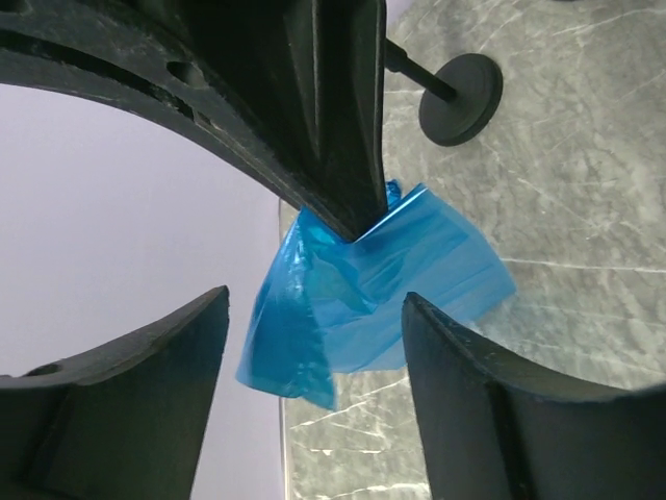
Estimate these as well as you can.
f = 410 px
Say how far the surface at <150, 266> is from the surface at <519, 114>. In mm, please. 544 millimetres
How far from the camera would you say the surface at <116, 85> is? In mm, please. 103 millimetres
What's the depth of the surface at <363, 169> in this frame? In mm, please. 130 millimetres
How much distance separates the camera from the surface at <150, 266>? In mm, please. 626 millimetres
